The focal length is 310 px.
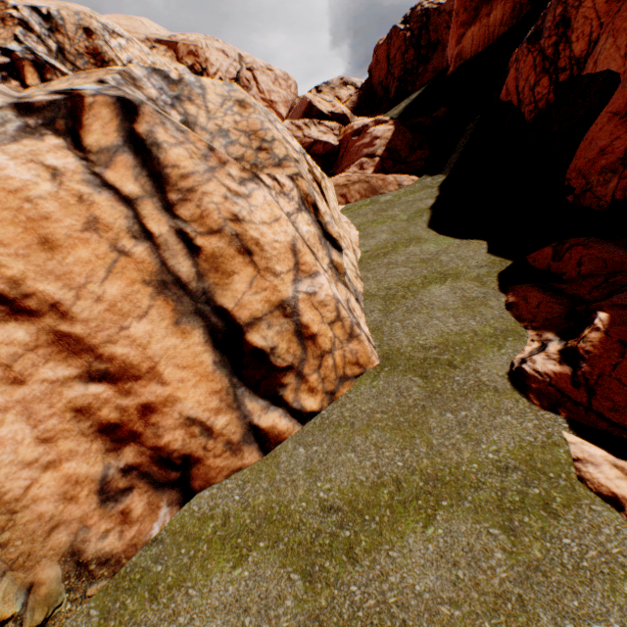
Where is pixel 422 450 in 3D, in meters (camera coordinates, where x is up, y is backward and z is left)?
(-2.51, -5.76, -2.01)

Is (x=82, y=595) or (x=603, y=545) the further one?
(x=82, y=595)

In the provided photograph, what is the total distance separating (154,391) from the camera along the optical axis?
217 inches

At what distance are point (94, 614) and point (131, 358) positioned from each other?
3744 mm

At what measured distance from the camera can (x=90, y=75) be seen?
7.09m

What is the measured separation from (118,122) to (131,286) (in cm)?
318

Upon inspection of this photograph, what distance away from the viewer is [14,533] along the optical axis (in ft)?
14.4

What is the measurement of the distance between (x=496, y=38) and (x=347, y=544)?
33.5 m

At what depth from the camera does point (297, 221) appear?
26.5 feet

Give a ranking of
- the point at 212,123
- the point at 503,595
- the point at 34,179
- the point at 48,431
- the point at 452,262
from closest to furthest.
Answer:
1. the point at 503,595
2. the point at 48,431
3. the point at 34,179
4. the point at 212,123
5. the point at 452,262

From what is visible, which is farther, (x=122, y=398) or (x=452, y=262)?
(x=452, y=262)

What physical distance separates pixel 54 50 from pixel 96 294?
50.0 metres

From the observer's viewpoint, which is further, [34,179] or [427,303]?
[427,303]

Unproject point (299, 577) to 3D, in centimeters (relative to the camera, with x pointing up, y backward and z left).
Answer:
(-389, -462, 21)

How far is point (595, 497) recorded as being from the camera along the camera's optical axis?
4633 millimetres

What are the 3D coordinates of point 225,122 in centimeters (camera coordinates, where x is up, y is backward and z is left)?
(524, -862, 241)

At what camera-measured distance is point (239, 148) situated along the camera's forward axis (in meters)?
8.52

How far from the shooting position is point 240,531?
17.1 ft

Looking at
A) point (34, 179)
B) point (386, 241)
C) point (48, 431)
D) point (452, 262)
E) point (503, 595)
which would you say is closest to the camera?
point (503, 595)

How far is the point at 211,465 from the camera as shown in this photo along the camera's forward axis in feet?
19.1

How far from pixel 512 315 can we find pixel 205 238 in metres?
7.66

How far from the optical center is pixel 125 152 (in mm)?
5926

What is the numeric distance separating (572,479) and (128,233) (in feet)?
27.5
